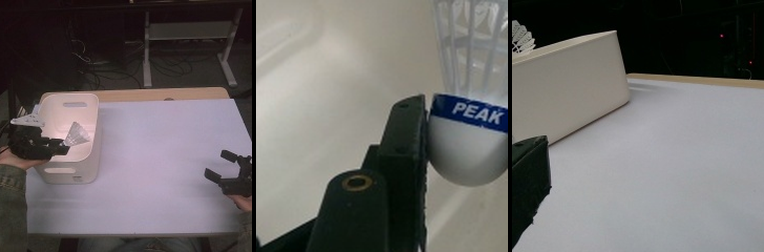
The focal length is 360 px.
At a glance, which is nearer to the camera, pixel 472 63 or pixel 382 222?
pixel 382 222

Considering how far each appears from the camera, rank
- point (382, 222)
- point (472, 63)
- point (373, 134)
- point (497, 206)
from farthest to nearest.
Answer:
point (373, 134), point (497, 206), point (472, 63), point (382, 222)

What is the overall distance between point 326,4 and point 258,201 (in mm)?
149

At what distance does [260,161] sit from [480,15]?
0.215 metres

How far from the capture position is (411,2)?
0.207 meters

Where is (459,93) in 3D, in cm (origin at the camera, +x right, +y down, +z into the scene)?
(1.9, -0.8, 8.7)

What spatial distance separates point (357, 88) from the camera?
28.2 centimetres

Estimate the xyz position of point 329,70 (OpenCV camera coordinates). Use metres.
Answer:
(-0.040, -0.044, 0.291)

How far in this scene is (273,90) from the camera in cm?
28.5

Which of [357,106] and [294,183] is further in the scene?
[357,106]

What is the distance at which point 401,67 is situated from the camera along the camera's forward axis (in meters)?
0.263

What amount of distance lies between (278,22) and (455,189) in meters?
0.192

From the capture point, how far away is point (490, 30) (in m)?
0.079

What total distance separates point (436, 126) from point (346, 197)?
0.035 metres

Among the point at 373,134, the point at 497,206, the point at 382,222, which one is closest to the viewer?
the point at 382,222

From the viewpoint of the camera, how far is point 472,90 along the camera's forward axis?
0.085 metres

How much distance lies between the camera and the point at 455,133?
0.088 m

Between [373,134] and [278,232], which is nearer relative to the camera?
[278,232]

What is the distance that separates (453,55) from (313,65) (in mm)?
223

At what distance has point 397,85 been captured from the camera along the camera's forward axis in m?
0.274

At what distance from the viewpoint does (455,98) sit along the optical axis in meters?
0.087

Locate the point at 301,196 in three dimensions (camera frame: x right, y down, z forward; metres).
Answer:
(-0.051, 0.045, 0.249)

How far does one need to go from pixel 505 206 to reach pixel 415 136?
0.596 feet
